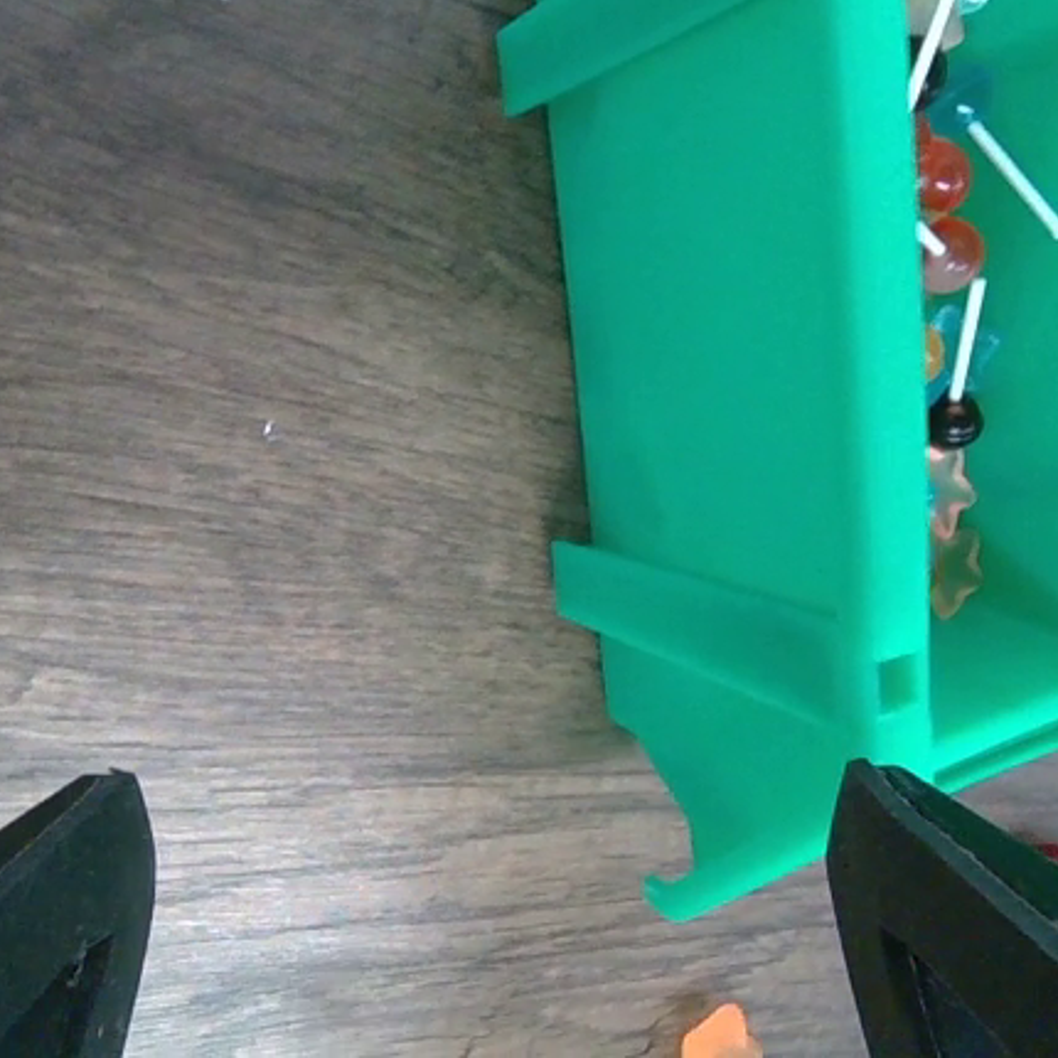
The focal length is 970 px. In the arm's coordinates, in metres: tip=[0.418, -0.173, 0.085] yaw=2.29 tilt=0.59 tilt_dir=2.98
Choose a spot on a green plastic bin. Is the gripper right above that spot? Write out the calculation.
Green plastic bin: pixel (709, 47)
Going straight down, the gripper lands at: (287, 659)
Error right in the image ≈ 0.042 m
Error up in the image ≈ 0.088 m
Image right, in the arm's axes = (cos(yaw), sin(yaw)) = (cos(2.29), sin(2.29)) = (-0.659, 0.752)
Image up, in the arm's axes = (-sin(yaw), cos(yaw)) = (-0.752, -0.659)
Move = error right × image right + error up × image up = 0.042 × (-0.659, 0.752) + 0.088 × (-0.752, -0.659) = (-0.094, -0.026) m
Target = tip + move = (0.418, -0.173) + (-0.094, -0.026) = (0.324, -0.199) m
Length of the move = √((-0.094)² + (-0.026)²) = 0.098 m
Lined up (within 0.02 m)? 0.098 ≥ 0.02, so no
